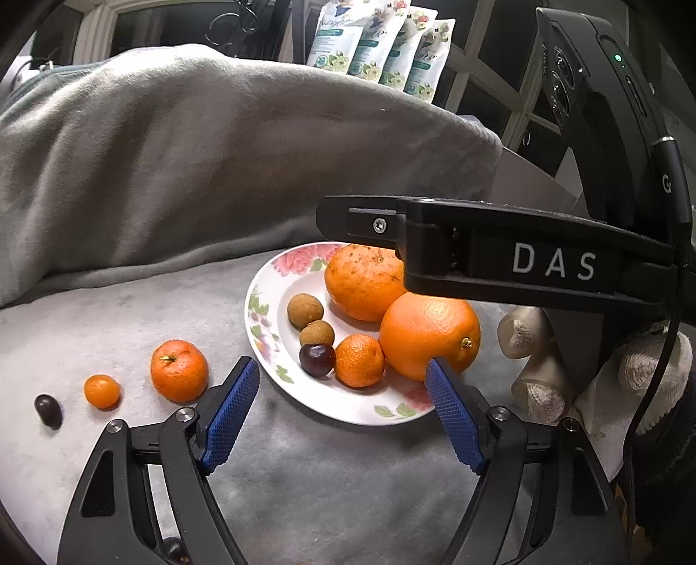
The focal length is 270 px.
Hey, how wide's the dark plum at [317, 357]? About 2.3 cm across.
depth from camera for the dark plum at [317, 357] About 16.8 cm.
